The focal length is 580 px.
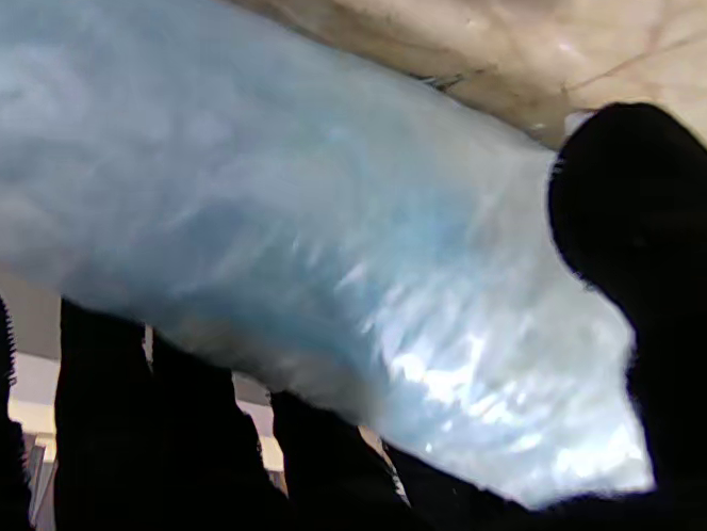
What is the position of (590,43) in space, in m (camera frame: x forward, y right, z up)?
(0.126, 0.046, 0.045)

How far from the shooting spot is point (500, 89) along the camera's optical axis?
0.471 ft

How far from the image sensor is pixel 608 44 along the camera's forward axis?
0.126 metres

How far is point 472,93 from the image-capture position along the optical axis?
14.5cm

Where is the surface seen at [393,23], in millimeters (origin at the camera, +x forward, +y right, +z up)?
(123, 8, 51)

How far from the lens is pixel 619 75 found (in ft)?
0.445

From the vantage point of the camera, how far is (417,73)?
139 millimetres

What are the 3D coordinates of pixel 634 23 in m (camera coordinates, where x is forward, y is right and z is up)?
(0.120, 0.052, 0.046)

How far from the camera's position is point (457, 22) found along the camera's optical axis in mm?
122

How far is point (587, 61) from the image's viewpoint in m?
0.131

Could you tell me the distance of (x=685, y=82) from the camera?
0.448 ft

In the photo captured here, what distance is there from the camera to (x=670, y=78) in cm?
13.5
